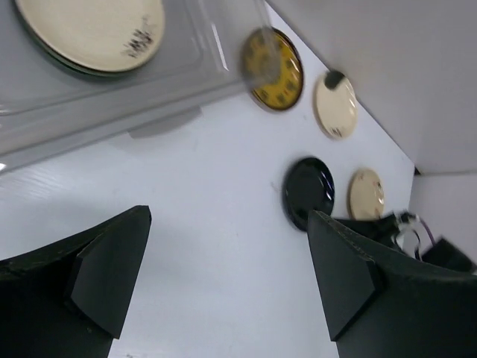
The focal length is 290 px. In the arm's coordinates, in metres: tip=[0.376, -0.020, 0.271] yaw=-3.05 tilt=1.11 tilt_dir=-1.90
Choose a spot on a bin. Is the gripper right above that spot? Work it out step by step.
Bin: pixel (149, 97)
Going straight down, the gripper lands at: (98, 206)
Offset right in the picture ~ 0.059 m
Offset up in the picture ~ 0.148 m
Picture right, in the arm's axes = (cos(yaw), sin(yaw)) = (cos(-3.05), sin(-3.05)) = (-0.996, -0.091)
Picture up, in the arm's axes = (-sin(yaw), cos(yaw)) = (0.091, -0.996)
Move = offset right * picture right + offset up * picture up = 0.059 * (-0.996, -0.091) + 0.148 * (0.091, -0.996) = (-0.045, -0.153) m
Goal = tip + move = (0.376, -0.020) + (-0.045, -0.153) = (0.331, -0.173) m
Length of the move = sqrt((-0.045)**2 + (-0.153)**2) = 0.159 m
Lined up (within 0.02 m)? 0.159 >= 0.02, so no
